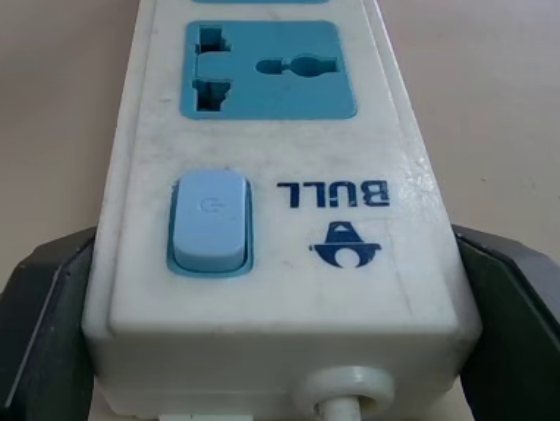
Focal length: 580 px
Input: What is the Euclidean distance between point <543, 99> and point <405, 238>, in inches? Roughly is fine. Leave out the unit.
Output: 4
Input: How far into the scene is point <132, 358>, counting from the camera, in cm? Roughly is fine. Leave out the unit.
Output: 8
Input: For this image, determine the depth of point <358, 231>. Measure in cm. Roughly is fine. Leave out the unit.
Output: 9
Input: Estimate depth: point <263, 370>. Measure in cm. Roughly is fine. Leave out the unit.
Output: 8
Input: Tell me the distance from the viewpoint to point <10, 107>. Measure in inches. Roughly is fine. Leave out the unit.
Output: 6
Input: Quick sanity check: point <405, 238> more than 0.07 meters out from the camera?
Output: yes
